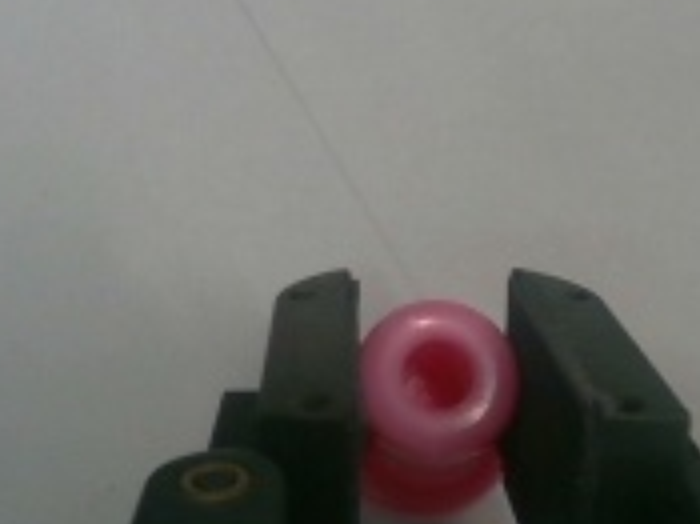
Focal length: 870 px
Can you tell me whether the surface at 58,434 or the small pink spool at 430,406 is closer to the camera?

small pink spool at 430,406

Is it the case that the surface at 398,466 is closer to the camera than the surface at 114,118?

yep

What is the depth value of the surface at 602,322? Use m.

0.090

depth from camera for the surface at 474,482
Use m.

0.096

Checking: how far is the surface at 230,98 from my camera right now? Use m.

0.156

